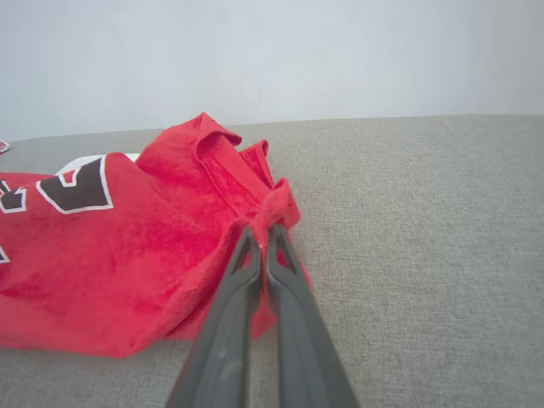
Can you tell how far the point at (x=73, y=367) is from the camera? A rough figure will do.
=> Approximately 15 cm
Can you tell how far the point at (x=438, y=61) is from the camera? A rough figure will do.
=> Approximately 49 cm
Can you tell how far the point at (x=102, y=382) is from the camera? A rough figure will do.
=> Approximately 14 cm
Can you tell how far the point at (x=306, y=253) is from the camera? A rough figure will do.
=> Approximately 19 cm
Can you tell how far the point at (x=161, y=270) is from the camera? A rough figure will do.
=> Approximately 17 cm
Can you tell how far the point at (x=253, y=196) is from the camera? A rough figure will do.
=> Approximately 19 cm
